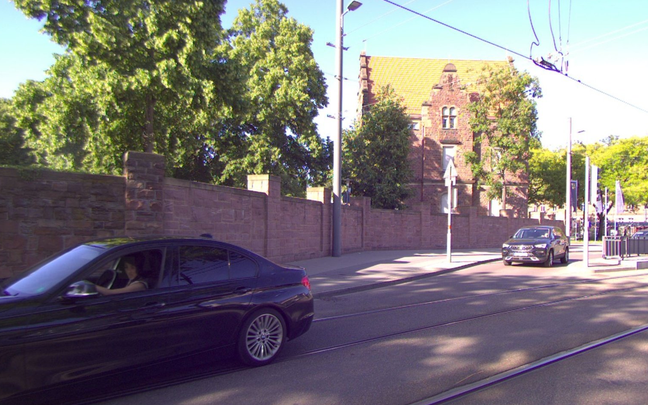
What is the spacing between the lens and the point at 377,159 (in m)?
25.9

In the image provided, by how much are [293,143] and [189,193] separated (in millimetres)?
24665

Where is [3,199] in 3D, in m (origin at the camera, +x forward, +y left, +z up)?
(7.95, 5.85, 0.04)

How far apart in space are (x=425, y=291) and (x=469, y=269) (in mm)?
5156

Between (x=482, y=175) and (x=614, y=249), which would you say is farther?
(x=482, y=175)

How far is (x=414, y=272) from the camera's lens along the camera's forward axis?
12473 millimetres

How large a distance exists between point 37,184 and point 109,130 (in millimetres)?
12957

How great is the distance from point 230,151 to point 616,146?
44010mm

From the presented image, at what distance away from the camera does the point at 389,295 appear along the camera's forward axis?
903 centimetres

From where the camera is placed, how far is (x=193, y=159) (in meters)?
37.0

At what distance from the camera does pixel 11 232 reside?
799 centimetres

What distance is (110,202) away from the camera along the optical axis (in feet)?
29.0

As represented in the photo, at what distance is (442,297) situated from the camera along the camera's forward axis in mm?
8901

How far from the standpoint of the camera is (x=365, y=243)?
840 inches

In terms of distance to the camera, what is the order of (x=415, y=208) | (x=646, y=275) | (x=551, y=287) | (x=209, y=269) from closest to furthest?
(x=209, y=269) → (x=551, y=287) → (x=646, y=275) → (x=415, y=208)

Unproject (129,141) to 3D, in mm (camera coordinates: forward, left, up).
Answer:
(19846, 8907, 2663)

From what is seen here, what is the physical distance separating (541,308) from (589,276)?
6.70 m

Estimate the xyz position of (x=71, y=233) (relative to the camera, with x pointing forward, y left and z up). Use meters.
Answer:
(8.45, 4.95, -0.60)

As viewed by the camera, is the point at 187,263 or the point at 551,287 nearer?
the point at 187,263

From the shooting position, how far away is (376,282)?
10769 mm

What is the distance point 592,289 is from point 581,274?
353cm

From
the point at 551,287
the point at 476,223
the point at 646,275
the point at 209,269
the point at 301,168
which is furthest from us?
the point at 301,168

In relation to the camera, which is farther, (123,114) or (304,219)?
(123,114)
